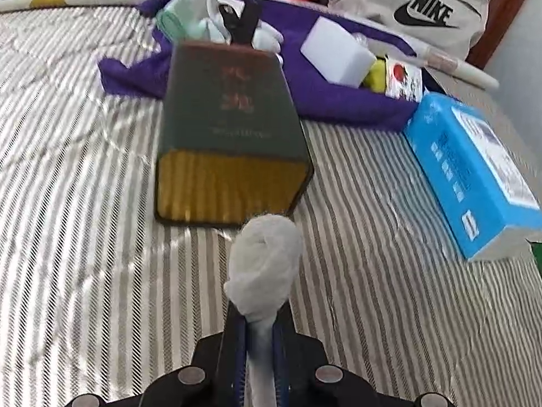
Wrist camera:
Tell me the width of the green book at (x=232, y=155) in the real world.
74 mm.

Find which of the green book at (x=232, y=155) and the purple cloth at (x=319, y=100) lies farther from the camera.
The purple cloth.

